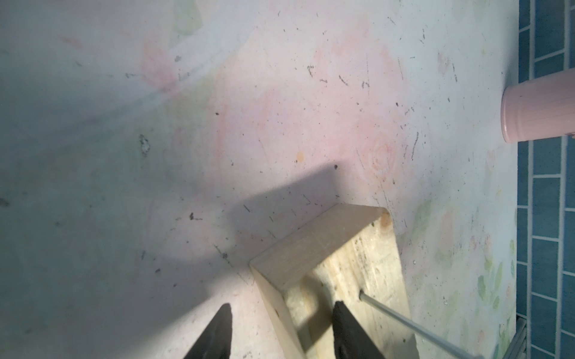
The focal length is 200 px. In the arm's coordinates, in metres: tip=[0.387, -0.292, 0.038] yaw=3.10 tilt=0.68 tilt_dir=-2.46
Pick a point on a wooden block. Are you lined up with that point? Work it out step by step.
Wooden block: at (338, 257)
Spot straight below the gripper: (281, 306)
Gap right in the picture ≈ 0.022 m
Gap up in the picture ≈ 0.022 m
Picture right, in the arm's axes = (cos(yaw), sin(yaw)) = (cos(3.10), sin(3.10)) = (-0.999, 0.042)
Picture up, in the arm's axes = (-sin(yaw), cos(yaw)) = (-0.042, -0.999)
Move = gap right · picture right + gap up · picture up = 0.022 · (-0.999, 0.042) + 0.022 · (-0.042, -0.999) = (-0.023, -0.021) m
New position = tip + move = (0.387, -0.292) + (-0.023, -0.021) = (0.364, -0.313) m
Distance to move = √((-0.023)² + (-0.021)²) = 0.031 m
Lined up (within 0.02 m)? 0.031 ≥ 0.02, so no
